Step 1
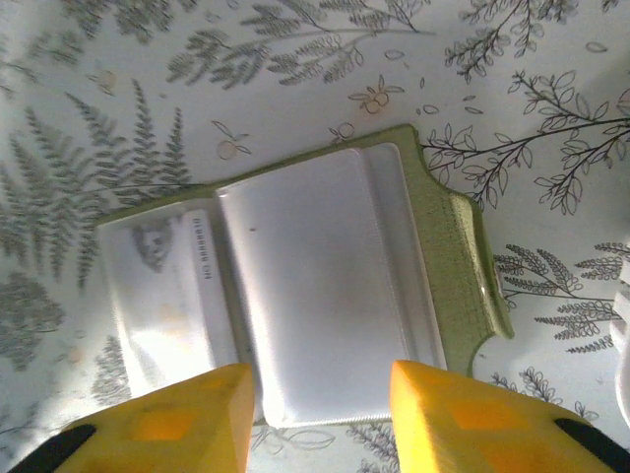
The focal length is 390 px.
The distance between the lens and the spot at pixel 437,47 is 13.0 cm.
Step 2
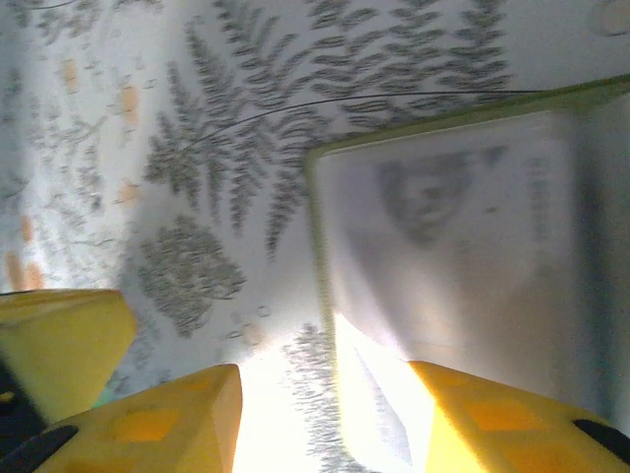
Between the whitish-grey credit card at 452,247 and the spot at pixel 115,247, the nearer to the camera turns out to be the whitish-grey credit card at 452,247.
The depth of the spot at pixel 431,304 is 9.6 cm.
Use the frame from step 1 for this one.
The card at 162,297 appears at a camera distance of 16.5 cm.
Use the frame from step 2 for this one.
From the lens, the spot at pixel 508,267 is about 8.4 cm away.
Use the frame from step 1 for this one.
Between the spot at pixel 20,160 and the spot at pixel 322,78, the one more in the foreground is the spot at pixel 322,78.
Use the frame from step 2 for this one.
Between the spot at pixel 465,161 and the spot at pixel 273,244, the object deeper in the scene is the spot at pixel 273,244.
